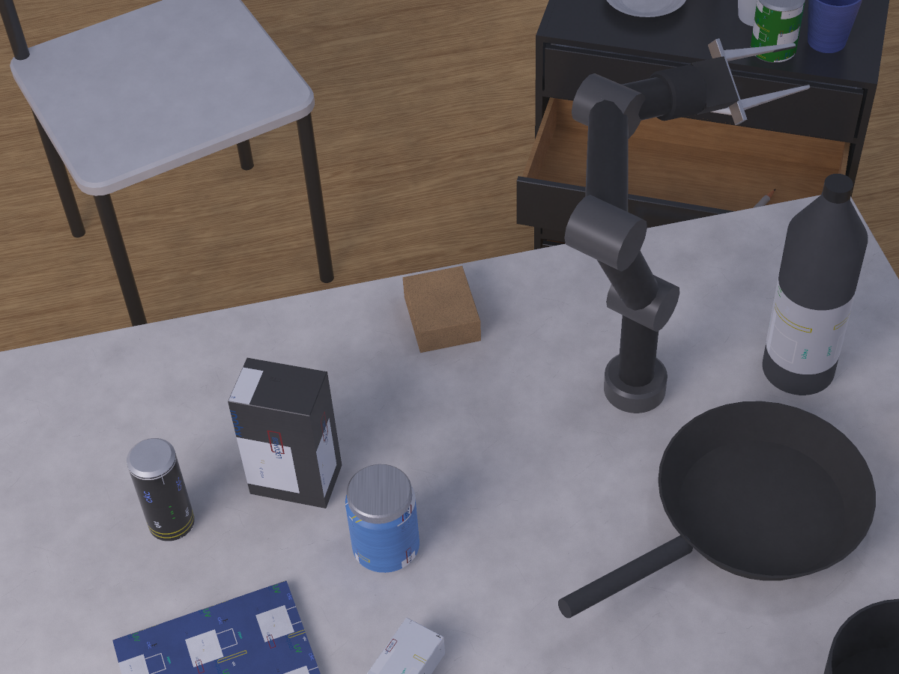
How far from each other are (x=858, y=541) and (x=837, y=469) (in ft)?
0.40

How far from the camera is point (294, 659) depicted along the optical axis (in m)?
1.60

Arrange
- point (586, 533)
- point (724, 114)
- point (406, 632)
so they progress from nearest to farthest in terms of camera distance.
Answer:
point (406, 632) < point (586, 533) < point (724, 114)

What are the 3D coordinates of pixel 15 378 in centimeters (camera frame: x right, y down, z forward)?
(-54.3, 5.2, 188.5)

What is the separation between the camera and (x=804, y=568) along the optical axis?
1661mm

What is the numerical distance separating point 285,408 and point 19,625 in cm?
38.5

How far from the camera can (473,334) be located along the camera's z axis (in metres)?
1.88

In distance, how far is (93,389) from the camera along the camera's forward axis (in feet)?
6.13

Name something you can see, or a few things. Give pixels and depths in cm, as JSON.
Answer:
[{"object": "box", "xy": [441, 308], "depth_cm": 188.0}, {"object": "pan", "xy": [754, 498], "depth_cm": 172.3}]

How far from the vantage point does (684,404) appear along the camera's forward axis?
1819 mm

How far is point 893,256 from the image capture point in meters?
2.96

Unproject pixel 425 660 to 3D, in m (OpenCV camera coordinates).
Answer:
(-0.025, 0.337, 1.566)

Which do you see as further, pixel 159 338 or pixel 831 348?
pixel 159 338

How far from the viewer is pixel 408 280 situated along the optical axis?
1.91m

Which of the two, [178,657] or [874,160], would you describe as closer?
[178,657]

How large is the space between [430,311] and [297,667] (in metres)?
0.49

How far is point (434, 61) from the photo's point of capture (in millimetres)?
3403

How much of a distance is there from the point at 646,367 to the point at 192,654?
2.003ft
